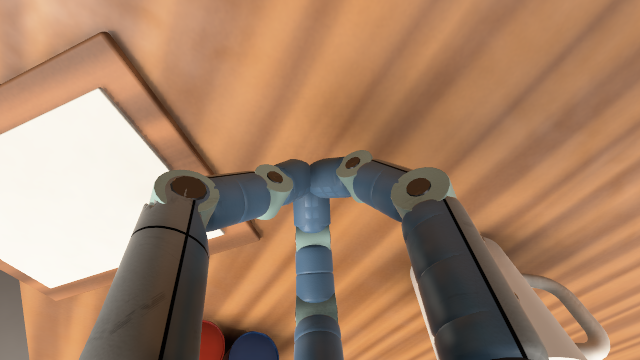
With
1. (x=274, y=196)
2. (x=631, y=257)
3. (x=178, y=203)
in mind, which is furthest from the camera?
(x=631, y=257)

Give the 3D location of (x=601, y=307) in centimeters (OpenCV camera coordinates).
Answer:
(32.0, 14.5, 30.4)

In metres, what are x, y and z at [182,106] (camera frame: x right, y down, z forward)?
(-0.080, -0.043, 0.156)

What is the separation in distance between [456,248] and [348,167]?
5.4 centimetres

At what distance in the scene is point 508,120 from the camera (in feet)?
0.549

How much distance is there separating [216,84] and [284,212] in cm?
10.2

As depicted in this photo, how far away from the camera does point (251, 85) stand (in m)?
0.151

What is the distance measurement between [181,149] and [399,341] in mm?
338

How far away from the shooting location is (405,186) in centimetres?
8.3

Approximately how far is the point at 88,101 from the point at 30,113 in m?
0.038

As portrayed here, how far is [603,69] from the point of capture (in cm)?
15.1

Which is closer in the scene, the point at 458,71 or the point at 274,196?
the point at 274,196

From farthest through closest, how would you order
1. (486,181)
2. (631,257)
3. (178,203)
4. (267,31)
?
(631,257) > (486,181) > (267,31) > (178,203)

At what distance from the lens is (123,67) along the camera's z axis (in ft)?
0.452

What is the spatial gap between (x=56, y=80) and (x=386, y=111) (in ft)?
0.591

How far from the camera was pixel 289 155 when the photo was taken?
177 mm

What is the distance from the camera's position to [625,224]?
0.225 m

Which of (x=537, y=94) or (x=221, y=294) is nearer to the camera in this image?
(x=537, y=94)

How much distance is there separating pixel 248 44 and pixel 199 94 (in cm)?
4.1

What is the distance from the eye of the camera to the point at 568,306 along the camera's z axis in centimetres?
20.7

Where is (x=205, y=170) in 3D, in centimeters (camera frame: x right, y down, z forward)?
(-7.5, -0.6, 17.6)

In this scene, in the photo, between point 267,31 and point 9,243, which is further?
point 9,243

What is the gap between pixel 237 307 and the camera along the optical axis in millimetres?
282
